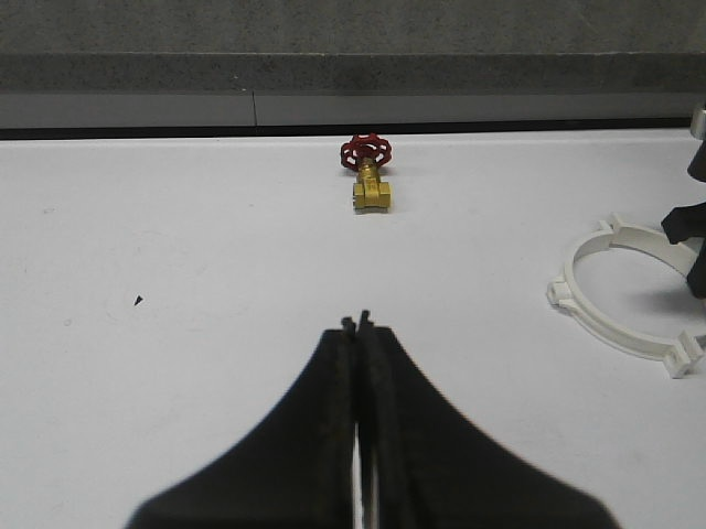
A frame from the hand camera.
How far away does the surface at 233,200 sit from the point where this was shot? Reply in plain English.
The depth of the surface at 233,200 is 522 mm.
Nearer to camera: the surface at 235,424, or the surface at 223,146? Reply in plain English.
The nearer to the camera, of the surface at 235,424 and the surface at 223,146, is the surface at 235,424.
i need the depth for the surface at 246,140
Reply in plain English.
From the look of it, the surface at 246,140 is 597 mm from the camera.
What distance is the surface at 19,130 from the camera at? Reply in plain English.
The camera sees the surface at 19,130 at a depth of 582 mm.
